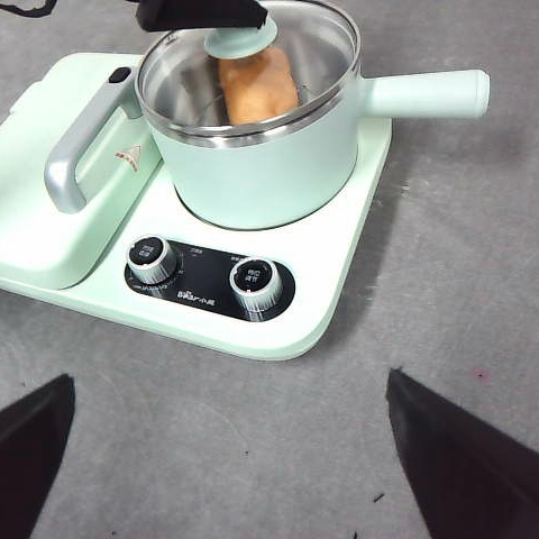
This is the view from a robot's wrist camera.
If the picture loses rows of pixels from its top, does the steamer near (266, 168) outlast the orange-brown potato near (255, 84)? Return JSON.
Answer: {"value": "yes"}
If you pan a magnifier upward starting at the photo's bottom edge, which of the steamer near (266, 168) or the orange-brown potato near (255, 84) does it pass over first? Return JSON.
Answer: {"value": "the steamer"}
